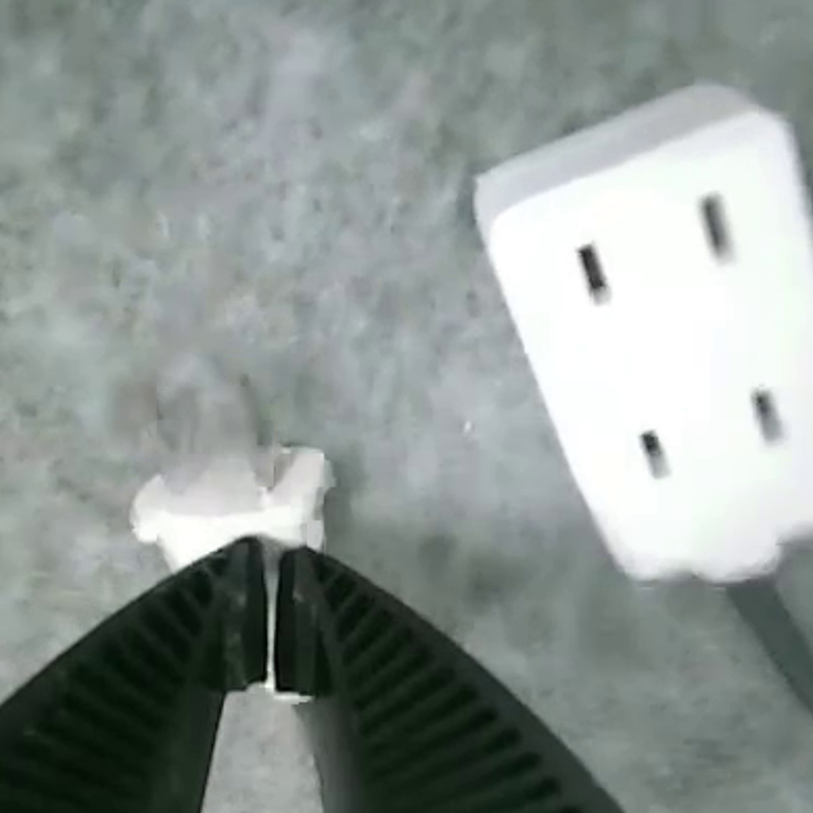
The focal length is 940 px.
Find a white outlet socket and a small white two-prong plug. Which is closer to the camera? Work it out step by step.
White outlet socket: pixel (680, 337), depth ≈ 9.8 cm
Small white two-prong plug: pixel (230, 506), depth ≈ 12.0 cm
Compare the depths: 9.8 < 12.0
Closer: white outlet socket
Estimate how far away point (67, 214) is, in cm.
11.4
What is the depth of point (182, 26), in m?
0.102
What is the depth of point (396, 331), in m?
0.118
